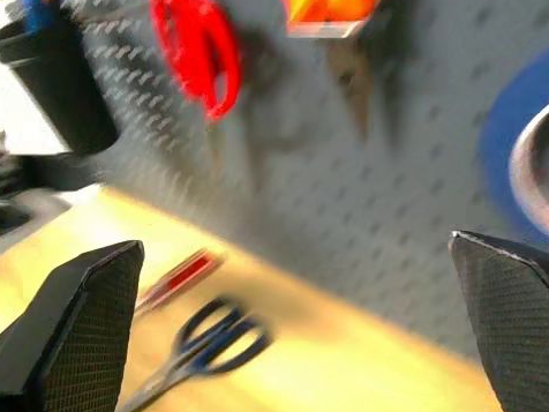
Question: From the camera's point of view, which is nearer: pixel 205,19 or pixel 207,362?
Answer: Pixel 205,19.

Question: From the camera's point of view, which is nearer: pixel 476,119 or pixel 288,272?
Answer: Pixel 476,119.

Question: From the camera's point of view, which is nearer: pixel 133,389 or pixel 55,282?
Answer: Pixel 55,282.

